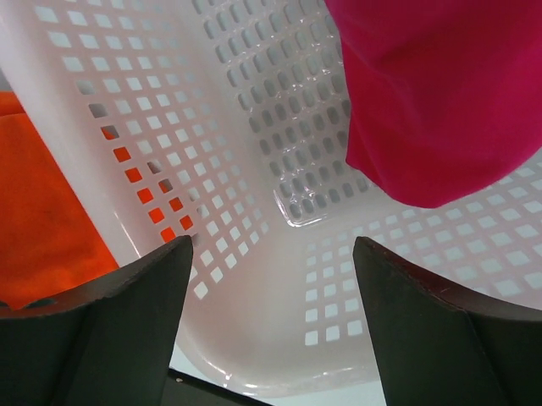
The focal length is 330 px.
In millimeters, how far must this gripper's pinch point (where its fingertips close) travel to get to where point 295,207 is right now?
90

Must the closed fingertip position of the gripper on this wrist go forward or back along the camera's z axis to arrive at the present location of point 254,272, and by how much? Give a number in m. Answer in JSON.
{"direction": "forward", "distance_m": 0.041}

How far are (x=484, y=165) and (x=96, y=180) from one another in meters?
0.163

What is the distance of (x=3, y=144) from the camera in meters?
0.180

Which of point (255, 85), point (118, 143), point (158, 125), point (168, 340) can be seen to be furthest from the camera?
point (255, 85)

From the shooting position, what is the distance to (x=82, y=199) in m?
0.142

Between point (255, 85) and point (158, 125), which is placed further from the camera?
point (255, 85)

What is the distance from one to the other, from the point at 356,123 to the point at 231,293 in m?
0.109

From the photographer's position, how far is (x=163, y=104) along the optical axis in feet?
0.580

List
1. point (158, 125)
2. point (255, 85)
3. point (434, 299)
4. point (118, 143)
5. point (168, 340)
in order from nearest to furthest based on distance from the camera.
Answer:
point (434, 299), point (168, 340), point (118, 143), point (158, 125), point (255, 85)

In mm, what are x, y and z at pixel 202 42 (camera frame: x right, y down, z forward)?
(-48, -108, 218)

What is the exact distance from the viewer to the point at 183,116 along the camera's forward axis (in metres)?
0.187

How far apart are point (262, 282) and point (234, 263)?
21 millimetres

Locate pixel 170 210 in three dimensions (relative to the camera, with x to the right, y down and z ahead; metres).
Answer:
(-0.050, 0.002, 0.160)

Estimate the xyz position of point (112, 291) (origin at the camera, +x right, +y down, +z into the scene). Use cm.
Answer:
(-4.1, 2.2, 8.4)

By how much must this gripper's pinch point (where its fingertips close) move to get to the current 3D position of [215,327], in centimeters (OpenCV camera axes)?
(-2.6, 4.0, 0.3)

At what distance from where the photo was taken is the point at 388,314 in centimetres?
10.7

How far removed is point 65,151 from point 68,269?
0.089 m

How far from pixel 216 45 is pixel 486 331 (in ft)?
0.714

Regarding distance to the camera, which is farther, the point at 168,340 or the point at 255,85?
the point at 255,85

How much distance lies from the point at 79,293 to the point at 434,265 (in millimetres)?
142

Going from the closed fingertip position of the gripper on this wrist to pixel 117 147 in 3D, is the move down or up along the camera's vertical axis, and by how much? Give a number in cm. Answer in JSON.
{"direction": "up", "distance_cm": 4.3}

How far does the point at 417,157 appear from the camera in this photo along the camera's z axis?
5.91 inches

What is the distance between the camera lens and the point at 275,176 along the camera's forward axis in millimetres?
233

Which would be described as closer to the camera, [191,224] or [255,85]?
[191,224]

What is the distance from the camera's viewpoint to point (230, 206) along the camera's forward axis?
0.197 metres

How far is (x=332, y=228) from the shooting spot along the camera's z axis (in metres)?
0.235
